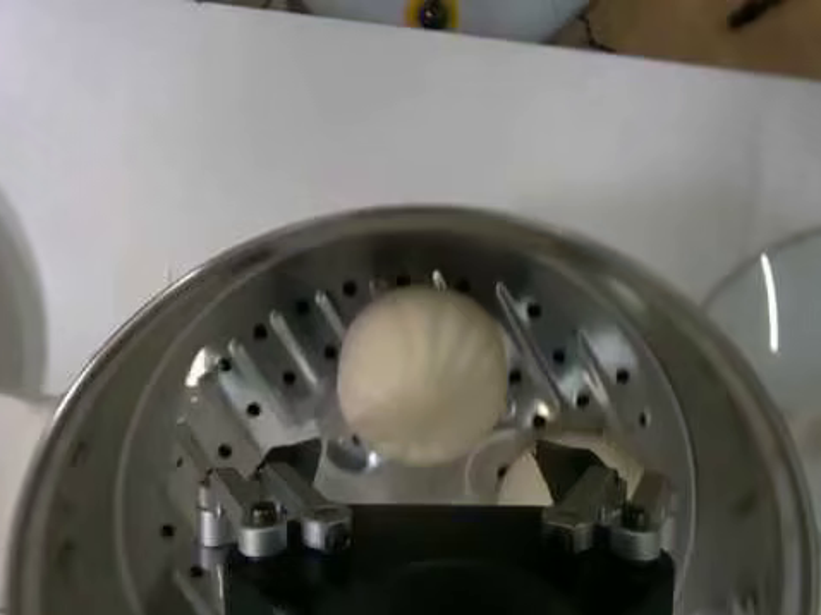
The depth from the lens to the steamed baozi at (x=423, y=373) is 22.0 cm.
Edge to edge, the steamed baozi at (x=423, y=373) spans 7.2 cm.
